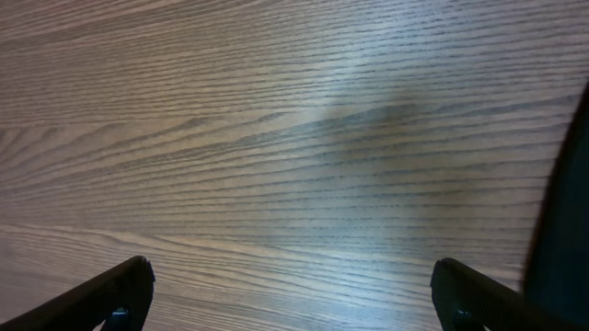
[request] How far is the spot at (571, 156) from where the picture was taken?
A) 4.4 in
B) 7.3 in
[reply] B)
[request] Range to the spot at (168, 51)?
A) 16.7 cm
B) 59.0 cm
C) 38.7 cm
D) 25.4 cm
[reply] D)
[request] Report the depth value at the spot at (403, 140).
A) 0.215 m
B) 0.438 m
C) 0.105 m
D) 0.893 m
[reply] A)
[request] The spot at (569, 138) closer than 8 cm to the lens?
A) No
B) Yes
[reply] A)
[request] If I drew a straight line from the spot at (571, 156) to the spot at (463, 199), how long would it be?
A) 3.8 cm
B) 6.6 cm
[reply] B)
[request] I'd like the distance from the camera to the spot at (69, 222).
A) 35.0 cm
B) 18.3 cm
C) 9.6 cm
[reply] A)
